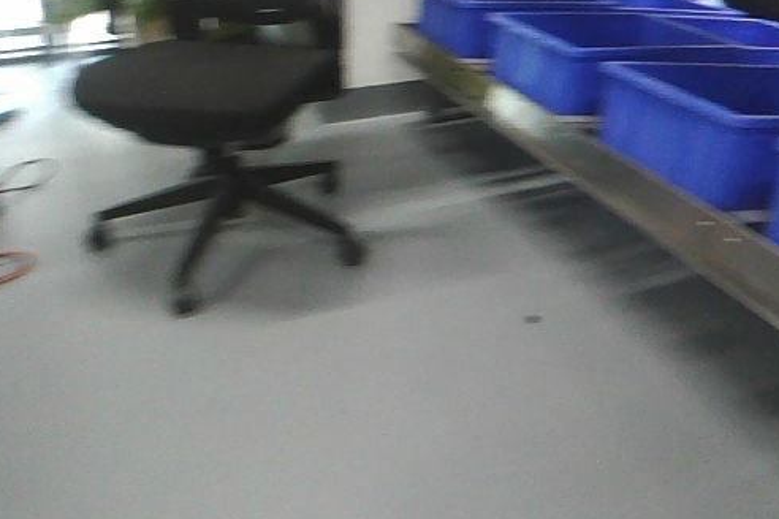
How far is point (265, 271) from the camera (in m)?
1.814
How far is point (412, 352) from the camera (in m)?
1.553
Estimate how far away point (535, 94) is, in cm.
183.9
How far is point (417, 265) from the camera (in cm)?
185.1
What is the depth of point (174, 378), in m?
1.496
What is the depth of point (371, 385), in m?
1.455
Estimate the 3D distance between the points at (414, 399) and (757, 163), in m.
0.710
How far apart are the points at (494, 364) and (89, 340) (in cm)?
83.6
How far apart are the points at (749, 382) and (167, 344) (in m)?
1.130
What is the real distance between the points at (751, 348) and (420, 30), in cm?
147.2
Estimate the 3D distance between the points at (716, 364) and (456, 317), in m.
0.510
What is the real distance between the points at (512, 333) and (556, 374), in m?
0.145
